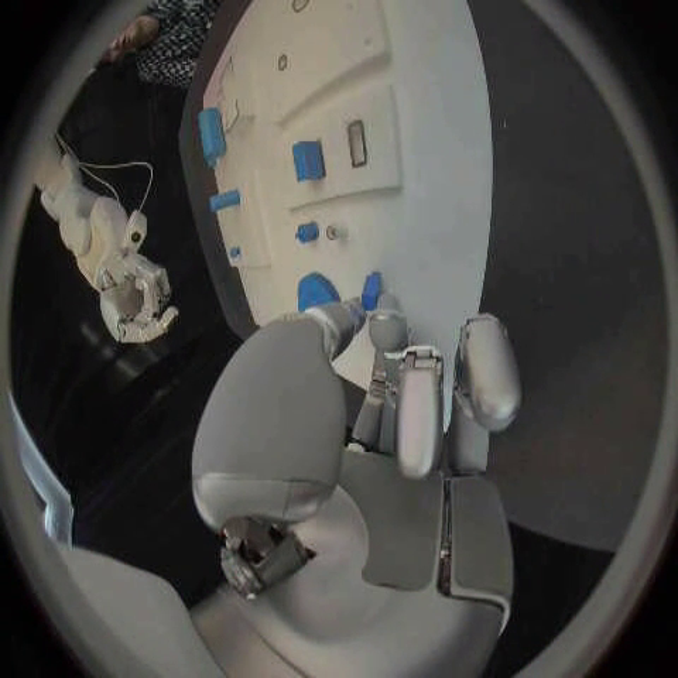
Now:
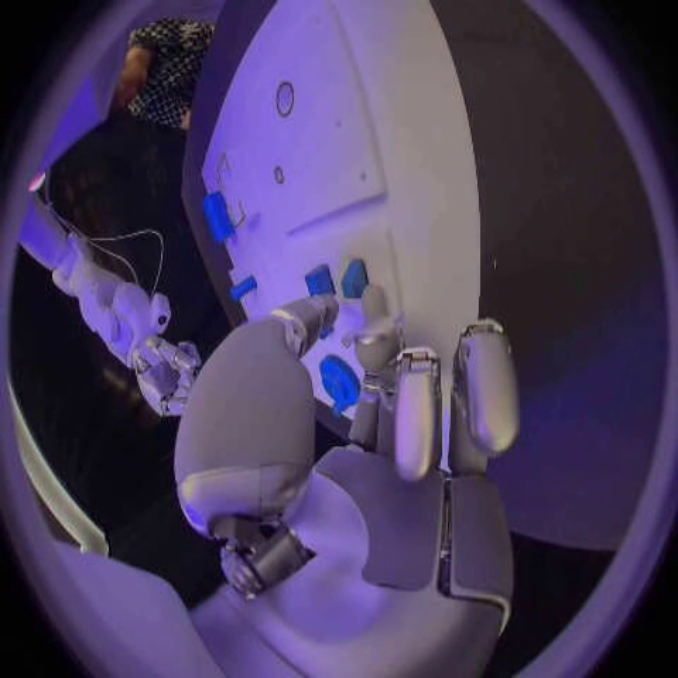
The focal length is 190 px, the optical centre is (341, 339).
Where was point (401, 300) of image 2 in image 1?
[401, 167]
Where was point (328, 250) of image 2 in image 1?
[322, 126]
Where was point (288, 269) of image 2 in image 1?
[276, 167]
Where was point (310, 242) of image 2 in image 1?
[303, 125]
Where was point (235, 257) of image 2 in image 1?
[221, 177]
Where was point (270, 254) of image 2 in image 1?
[259, 158]
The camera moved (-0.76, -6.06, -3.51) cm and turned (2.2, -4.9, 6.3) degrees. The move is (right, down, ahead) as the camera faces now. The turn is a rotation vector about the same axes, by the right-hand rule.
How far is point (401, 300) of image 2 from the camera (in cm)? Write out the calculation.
In image 1: (401, 167)
Lens distortion: too large to triangulate
Estimated depth ≈ 12.8 cm
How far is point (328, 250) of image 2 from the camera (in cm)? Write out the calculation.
In image 1: (322, 126)
Lens distortion: too large to triangulate
Estimated depth ≈ 14.3 cm
